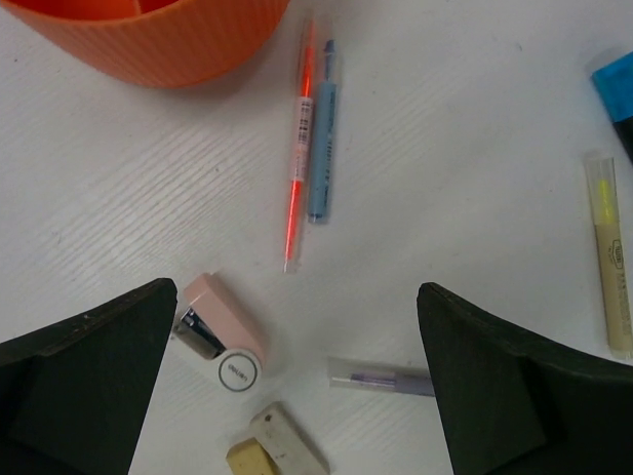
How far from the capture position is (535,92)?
0.785 ft

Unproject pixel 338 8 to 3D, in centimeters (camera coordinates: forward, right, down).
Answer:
(23.7, 1.3, -13.5)

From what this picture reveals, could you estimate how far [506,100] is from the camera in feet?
0.784

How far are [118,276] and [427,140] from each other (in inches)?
7.94

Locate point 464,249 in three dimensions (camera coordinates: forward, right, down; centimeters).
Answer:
(24.0, 8.8, 0.7)

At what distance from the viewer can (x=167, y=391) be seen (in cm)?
23.9

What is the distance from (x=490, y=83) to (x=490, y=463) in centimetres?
21.6

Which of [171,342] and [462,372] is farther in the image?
[171,342]

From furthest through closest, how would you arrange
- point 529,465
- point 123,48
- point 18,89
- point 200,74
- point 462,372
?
point 18,89, point 200,74, point 123,48, point 462,372, point 529,465

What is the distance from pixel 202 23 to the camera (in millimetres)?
160

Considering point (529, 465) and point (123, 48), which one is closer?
point (529, 465)

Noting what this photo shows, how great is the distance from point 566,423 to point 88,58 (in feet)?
0.696

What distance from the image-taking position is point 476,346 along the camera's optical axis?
0.321 feet

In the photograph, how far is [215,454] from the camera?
24.0 cm

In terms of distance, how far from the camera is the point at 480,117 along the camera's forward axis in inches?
9.41

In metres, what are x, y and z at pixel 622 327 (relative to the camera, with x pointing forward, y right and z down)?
(0.238, 0.182, 0.054)

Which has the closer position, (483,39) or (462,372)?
(462,372)

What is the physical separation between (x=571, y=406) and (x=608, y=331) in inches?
8.89

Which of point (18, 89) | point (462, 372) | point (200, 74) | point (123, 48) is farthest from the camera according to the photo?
point (18, 89)

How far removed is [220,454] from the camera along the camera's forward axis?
24.0cm

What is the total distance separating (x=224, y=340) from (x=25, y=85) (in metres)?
0.194

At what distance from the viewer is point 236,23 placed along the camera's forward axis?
174mm

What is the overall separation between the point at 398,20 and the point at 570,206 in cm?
15.1
